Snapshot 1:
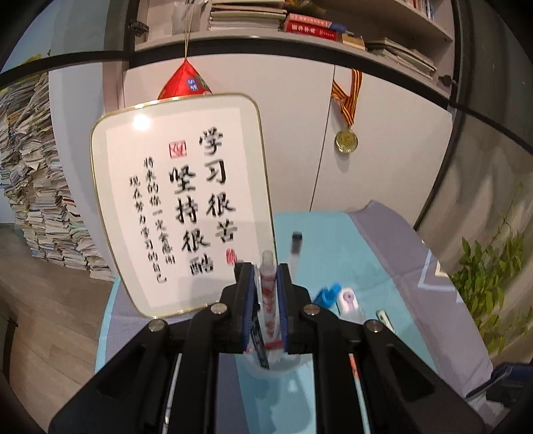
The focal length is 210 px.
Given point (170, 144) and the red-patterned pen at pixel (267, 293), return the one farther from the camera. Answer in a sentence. The farther one is point (170, 144).
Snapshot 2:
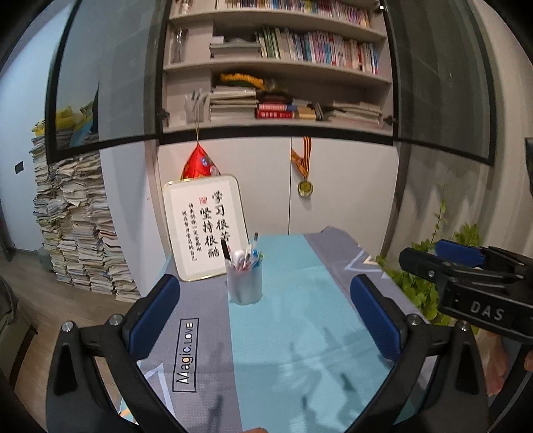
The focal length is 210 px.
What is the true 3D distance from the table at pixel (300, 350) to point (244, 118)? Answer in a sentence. It comes to 77.2 centimeters.
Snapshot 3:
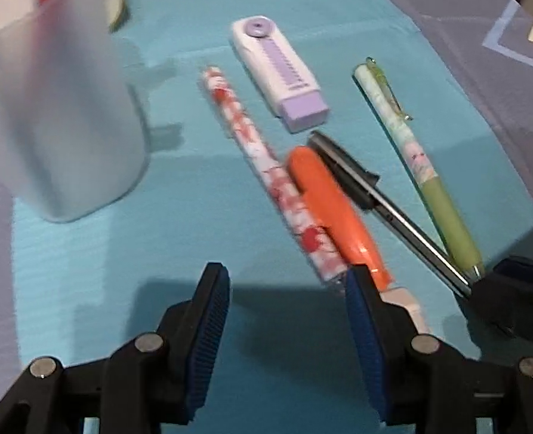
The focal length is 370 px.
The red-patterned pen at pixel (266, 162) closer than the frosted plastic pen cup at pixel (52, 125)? Nope
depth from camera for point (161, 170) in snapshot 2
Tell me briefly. 71.2 centimeters or so.
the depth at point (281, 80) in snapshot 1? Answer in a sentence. The depth is 39.5 centimeters.
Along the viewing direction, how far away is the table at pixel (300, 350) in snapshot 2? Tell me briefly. Roughly 29.4 centimeters from the viewpoint.
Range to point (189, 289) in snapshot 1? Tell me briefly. Looks like 21.9 centimeters.
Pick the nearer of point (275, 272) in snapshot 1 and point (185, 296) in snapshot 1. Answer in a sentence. I'd say point (275, 272) in snapshot 1.
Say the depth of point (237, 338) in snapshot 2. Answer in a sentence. It's 32.0 centimeters away.
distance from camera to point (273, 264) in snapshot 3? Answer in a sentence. It's 14.1 centimeters away.
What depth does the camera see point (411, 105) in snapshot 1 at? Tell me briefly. Around 43.5 centimeters.
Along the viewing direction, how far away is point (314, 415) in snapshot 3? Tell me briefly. About 11.5 centimeters.
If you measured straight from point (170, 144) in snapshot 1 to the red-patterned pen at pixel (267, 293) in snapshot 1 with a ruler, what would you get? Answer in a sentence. They're about 16.9 centimeters apart.
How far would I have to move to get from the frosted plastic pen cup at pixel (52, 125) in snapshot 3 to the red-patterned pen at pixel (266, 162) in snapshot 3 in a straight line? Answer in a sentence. It's about 8.5 centimeters.
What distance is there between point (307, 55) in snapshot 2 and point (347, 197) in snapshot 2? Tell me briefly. Approximately 69.7 centimeters.
